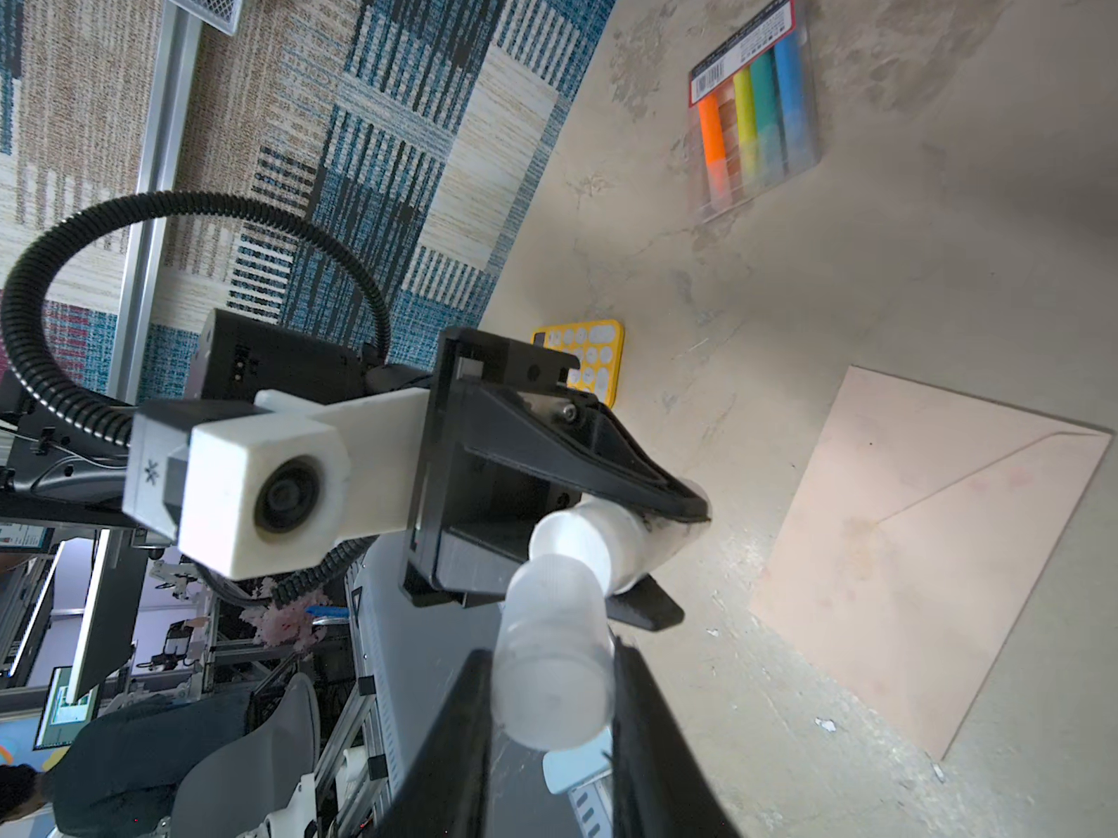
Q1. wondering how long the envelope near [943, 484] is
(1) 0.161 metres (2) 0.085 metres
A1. 1

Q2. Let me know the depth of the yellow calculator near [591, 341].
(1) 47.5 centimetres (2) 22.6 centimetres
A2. 1

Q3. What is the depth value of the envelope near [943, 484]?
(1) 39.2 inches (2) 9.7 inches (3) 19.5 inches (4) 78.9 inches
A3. 2

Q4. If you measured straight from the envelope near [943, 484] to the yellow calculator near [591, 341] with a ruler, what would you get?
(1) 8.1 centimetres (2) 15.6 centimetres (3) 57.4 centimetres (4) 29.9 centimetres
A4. 4

